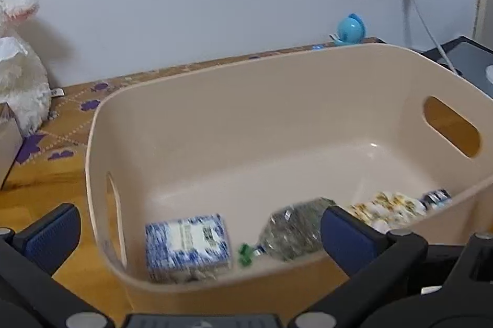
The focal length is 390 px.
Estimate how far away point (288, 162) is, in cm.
38.5
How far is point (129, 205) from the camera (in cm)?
31.9
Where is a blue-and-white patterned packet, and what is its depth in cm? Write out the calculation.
Position in the image: (185, 249)
Edge pixels: (145, 255), (228, 243)
Apparent span = sqrt((228 - 145)^2 + (255 - 243)^2) = 84 px
Physical span ≈ 6.3 cm
Depth = focal length * physical span / apparent span = 390 * 6.3 / 84 = 29.2 cm
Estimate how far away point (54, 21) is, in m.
0.55
